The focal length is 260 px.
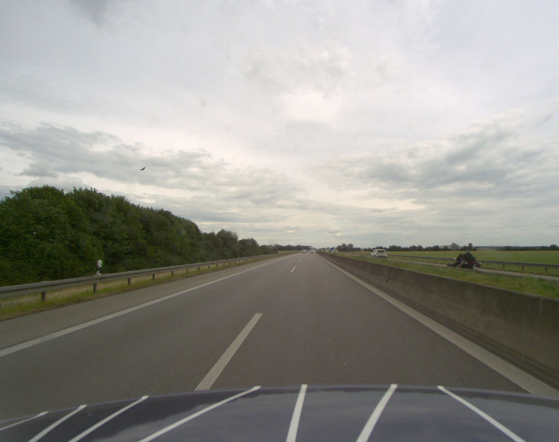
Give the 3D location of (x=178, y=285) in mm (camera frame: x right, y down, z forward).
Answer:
(-5041, 3335, 13716)

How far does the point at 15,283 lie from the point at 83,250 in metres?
8.15

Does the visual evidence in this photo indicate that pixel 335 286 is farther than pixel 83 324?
Yes

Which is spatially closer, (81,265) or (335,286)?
(335,286)

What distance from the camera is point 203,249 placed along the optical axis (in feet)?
249

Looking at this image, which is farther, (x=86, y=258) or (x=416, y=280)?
(x=86, y=258)

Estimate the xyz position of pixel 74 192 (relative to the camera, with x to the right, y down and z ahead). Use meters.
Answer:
(-33.22, -4.33, 48.15)

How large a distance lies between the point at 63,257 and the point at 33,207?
21.4 ft

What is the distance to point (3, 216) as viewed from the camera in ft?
109

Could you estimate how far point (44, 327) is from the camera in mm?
6592

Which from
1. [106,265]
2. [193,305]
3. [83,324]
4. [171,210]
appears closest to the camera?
[83,324]

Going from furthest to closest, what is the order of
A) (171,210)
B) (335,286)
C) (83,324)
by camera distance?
(171,210)
(335,286)
(83,324)

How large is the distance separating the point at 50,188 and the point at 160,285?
124ft

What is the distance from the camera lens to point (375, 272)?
11.2m

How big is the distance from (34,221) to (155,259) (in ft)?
61.2

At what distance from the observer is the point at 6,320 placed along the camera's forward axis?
7.23 meters

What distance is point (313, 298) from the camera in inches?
337

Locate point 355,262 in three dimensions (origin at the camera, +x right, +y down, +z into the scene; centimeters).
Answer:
(494, 265, 1629)

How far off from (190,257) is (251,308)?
57.1 m

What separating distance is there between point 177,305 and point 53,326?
9.48ft

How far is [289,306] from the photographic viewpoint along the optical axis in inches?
297

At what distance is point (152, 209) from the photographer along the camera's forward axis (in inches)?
3056

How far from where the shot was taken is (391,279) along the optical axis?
8.81m
